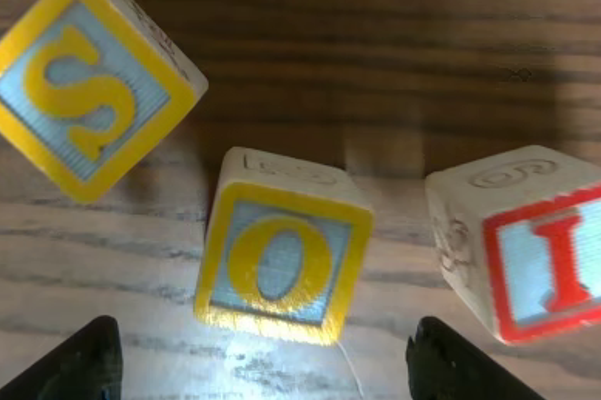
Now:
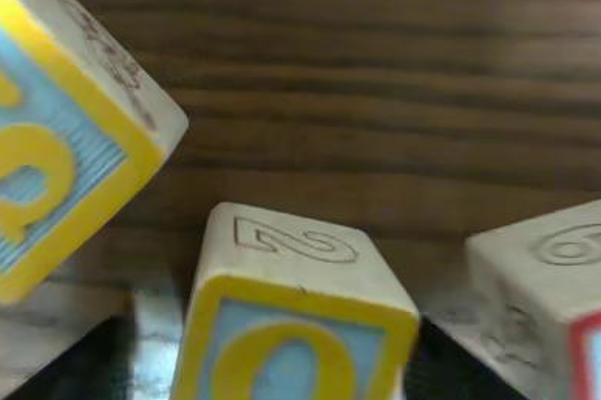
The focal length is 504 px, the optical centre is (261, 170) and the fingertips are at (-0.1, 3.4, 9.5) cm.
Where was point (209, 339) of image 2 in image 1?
[227, 230]
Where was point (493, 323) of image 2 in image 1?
[444, 239]
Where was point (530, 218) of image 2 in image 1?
[473, 161]
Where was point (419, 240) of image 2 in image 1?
[388, 179]
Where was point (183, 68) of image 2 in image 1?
[204, 44]
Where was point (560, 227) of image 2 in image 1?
[492, 165]
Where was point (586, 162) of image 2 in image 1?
[517, 117]
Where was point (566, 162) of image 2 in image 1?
[501, 117]
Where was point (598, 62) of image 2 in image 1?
[527, 37]
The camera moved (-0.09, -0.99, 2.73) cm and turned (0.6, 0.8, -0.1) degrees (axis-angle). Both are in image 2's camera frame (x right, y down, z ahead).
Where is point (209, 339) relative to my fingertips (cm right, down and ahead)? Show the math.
In image 1: (227, 230)
Lens distortion: small
Corrected for the turn = (227, 230) rotated by (-0.6, -0.8, 0.1) degrees = (220, 235)
Disparity in y = 235 - 339 = -104 px
Pixels from centre = 235 - 170 = 65 px
Depth = (focal length × move down - pixels from centre × move ahead) / disparity = (504 × (-0.99) - 65 × 2.73) / (-104) = (-498.96 - 177.45) / (-104) = -676.41 / (-104) = 6.5 cm
Right of the camera = (x - centre x) × depth / focal length = (209 - 261) × 6.5 / 504 = -0.7 cm
Down from the camera = (y - centre y) × depth / focal length = (339 - 170) × 6.5 / 504 = 2.2 cm
From the fingertips = (right, down, depth) - fingertips = (-0.7, 2.2, 6.5) - (-0.1, 3.4, 9.5) = (-0.6, -1.2, -3.0) cm
Between the fingers? no
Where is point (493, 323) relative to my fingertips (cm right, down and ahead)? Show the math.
In image 1: (444, 239)
Lens distortion: small
Corrected for the turn = (444, 239) rotated by (-0.6, -0.8, 0.1) degrees = (436, 244)
Disparity in y = 244 - 323 = -79 px
Pixels from centre = 244 - 170 = 74 px
Depth = (focal length × move down - pixels from centre × move ahead) / disparity = (504 × (-0.99) - 74 × 2.73) / (-79) = (-498.96 - 202.02) / (-79) = -700.98 / (-79) = 8.9 cm
Right of the camera = (x - centre x) × depth / focal length = (493 - 261) × 8.9 / 504 = 4.1 cm
Down from the camera = (y - centre y) × depth / focal length = (323 - 170) × 8.9 / 504 = 2.7 cm
From the fingertips = (right, down, depth) - fingertips = (4.1, 2.7, 8.9) - (-0.1, 3.4, 9.5) = (4.2, -0.7, -0.6) cm
Between the fingers? maybe
